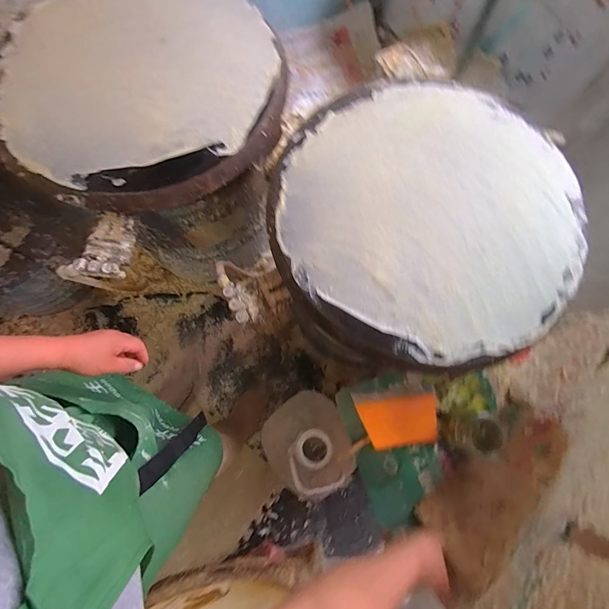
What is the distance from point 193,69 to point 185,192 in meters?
0.274

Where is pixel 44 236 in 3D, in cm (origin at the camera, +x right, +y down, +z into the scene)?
(-82.6, -21.7, 105.6)

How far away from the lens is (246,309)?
695 millimetres

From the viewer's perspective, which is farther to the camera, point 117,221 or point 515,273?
point 117,221

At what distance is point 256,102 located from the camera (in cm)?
72.4

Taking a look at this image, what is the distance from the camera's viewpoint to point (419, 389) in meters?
0.793

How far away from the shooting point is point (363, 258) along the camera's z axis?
0.632 m

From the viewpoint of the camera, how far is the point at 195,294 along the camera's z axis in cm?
139.2

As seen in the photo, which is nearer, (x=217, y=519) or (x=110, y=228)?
(x=110, y=228)

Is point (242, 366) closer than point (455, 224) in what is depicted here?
No

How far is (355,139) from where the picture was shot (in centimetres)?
69.4

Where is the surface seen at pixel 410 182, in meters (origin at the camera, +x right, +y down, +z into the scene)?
(0.212, -0.246, 0.668)

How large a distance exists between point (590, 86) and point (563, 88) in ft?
0.301

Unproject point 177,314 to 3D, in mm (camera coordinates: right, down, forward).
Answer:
(-527, 44, 1382)

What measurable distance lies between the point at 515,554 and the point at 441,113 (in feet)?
2.759

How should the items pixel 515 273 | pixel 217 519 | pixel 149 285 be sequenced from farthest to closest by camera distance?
pixel 149 285 → pixel 217 519 → pixel 515 273

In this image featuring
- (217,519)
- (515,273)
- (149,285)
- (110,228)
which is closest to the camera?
(515,273)

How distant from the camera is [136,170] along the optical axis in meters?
0.668

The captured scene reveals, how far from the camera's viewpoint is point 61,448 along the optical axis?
294 millimetres

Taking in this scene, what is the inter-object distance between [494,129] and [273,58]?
508mm

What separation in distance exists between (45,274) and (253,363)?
2.577ft

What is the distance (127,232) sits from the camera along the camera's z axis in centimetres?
73.6

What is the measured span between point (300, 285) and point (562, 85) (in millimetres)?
1215
